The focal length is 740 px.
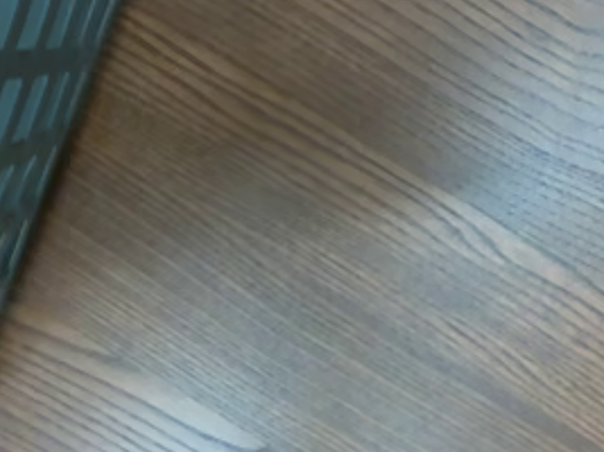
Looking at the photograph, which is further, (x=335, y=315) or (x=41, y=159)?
(x=335, y=315)

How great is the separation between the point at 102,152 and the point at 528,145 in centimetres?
20.8

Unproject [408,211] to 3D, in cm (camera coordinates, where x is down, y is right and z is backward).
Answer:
(-0.7, 5.2, -35.6)

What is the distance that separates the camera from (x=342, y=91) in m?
0.35

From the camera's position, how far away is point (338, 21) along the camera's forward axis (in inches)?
13.47

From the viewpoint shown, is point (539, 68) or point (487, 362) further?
point (487, 362)

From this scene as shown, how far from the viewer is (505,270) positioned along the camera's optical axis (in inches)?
13.96

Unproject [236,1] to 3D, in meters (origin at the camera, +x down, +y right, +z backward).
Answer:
(-0.107, -0.031, -0.347)

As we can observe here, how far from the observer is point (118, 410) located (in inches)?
15.78

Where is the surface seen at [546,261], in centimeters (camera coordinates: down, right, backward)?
(1.7, 11.9, -35.1)

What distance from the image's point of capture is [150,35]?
1.170 ft

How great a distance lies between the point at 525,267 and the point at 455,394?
74 millimetres

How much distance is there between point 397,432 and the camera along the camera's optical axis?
1.248ft

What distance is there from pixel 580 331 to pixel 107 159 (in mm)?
249

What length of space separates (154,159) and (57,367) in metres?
0.12

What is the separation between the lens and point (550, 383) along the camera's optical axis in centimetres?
36.3

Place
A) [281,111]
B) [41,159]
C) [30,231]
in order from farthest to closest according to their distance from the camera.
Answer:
[30,231] > [281,111] > [41,159]

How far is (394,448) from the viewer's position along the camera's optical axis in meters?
0.38

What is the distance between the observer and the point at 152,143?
1.206 feet

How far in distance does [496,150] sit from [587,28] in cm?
7.0

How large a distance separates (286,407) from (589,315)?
0.526 ft

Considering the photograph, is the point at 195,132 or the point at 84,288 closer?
the point at 195,132

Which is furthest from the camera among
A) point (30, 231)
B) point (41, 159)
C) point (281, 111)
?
point (30, 231)
